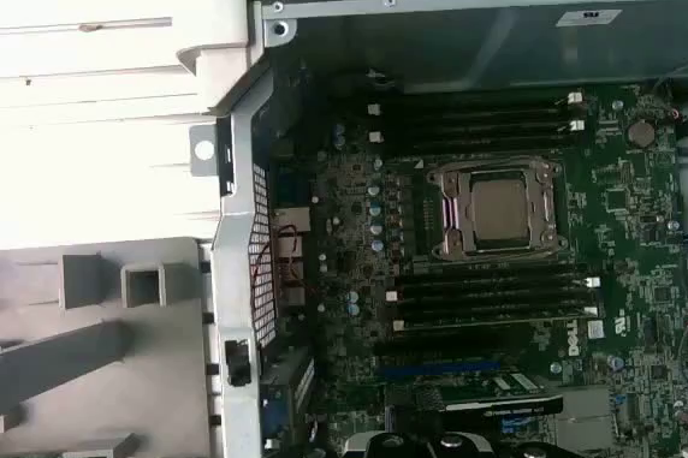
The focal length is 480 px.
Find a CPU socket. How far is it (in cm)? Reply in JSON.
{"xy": [498, 209], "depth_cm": 35.2}
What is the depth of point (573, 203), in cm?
36.0
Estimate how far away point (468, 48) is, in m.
0.286
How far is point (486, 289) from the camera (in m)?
0.354
